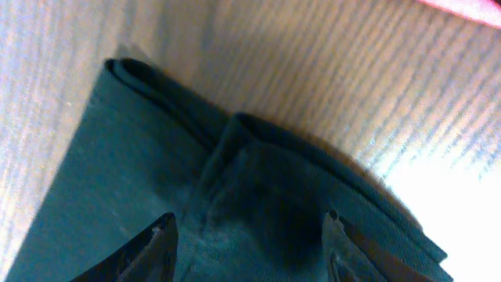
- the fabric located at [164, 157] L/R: left
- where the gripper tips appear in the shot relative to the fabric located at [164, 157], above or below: below
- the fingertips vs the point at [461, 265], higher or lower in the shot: higher
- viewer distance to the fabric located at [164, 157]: 5 inches
